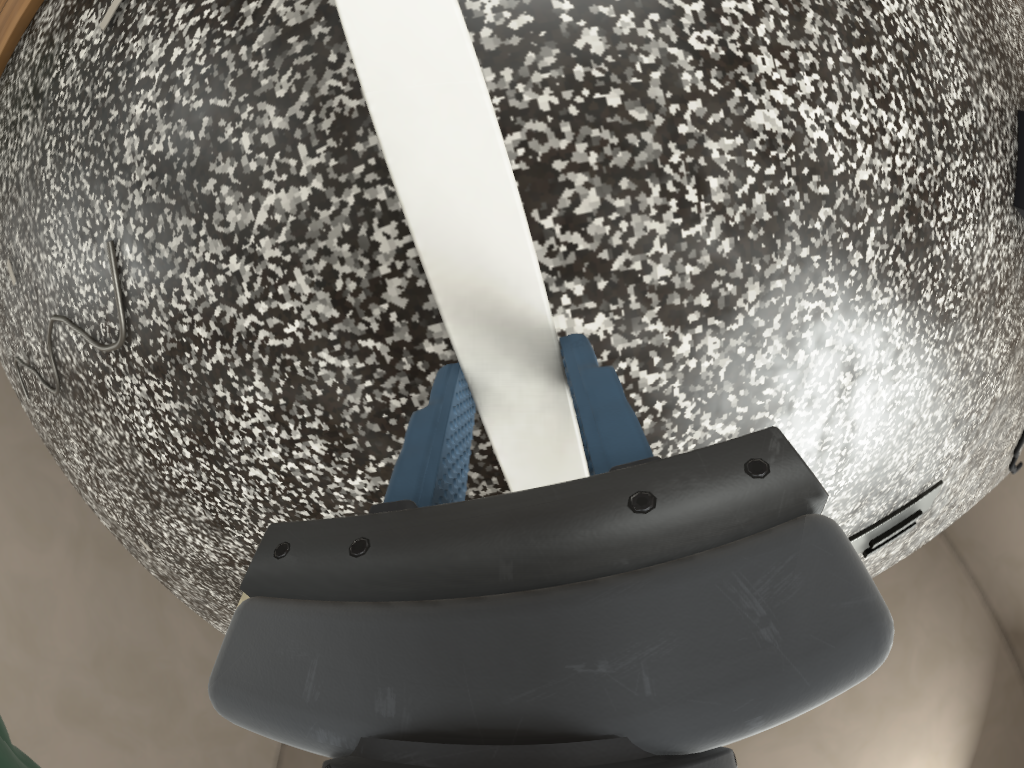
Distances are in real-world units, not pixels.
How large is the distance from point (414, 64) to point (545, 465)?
0.164m

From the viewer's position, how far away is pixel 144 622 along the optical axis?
3.440 ft

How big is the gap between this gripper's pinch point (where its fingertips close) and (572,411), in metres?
0.028

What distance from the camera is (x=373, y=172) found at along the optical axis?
5.93 inches

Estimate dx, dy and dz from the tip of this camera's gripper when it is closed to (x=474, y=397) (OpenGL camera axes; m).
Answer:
(-0.016, -0.011, 0.002)

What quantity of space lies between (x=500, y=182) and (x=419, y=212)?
0.028 meters

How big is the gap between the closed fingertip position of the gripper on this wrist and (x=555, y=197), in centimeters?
8.0

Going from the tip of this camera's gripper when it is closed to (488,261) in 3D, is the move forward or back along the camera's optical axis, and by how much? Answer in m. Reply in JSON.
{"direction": "back", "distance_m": 0.029}

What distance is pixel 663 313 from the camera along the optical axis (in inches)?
7.35

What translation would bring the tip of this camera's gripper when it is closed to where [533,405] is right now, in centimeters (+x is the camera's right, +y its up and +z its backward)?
(0.7, -1.4, 0.0)

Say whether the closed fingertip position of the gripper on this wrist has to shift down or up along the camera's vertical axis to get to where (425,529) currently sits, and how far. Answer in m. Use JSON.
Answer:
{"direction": "down", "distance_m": 0.031}

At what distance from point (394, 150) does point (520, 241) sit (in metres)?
0.051

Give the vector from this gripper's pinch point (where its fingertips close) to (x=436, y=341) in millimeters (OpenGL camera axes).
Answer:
(-40, 17, -42)

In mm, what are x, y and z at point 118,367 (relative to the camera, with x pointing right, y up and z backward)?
(-322, 13, -199)

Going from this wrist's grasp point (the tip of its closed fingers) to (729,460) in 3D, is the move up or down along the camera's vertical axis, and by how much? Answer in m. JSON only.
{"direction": "down", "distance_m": 0.018}

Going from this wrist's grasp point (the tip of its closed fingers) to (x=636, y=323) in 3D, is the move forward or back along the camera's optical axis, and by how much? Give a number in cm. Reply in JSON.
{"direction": "forward", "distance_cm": 3.7}

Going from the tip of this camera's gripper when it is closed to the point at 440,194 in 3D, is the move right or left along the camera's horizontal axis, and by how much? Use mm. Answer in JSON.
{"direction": "left", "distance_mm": 24}

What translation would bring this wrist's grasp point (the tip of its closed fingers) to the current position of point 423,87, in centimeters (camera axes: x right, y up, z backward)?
(-2.9, 8.6, 6.0)

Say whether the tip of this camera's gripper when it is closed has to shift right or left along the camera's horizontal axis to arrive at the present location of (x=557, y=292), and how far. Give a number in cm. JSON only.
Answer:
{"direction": "right", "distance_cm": 2.0}

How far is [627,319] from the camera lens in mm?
189
